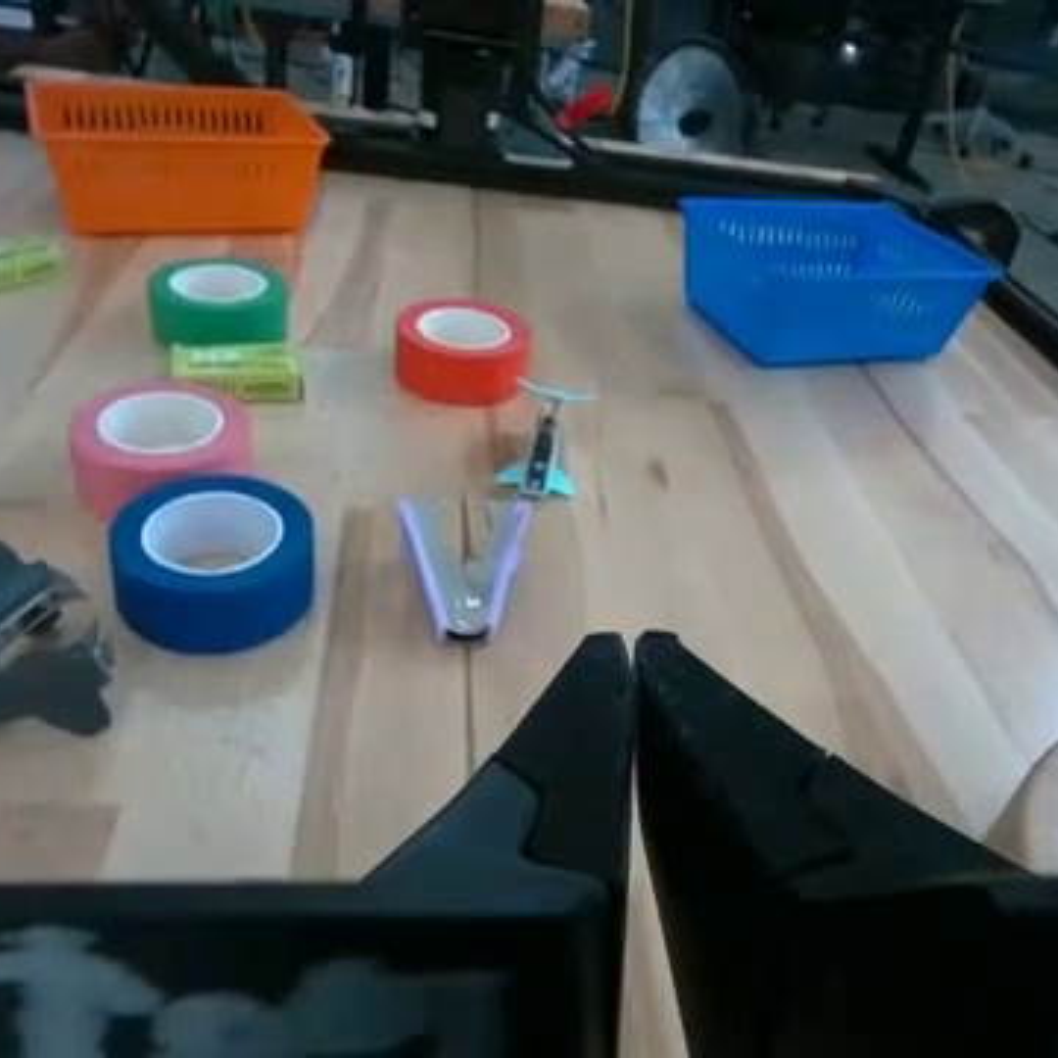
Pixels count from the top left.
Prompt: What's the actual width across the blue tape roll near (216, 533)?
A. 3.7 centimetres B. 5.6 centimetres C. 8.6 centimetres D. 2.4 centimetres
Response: B

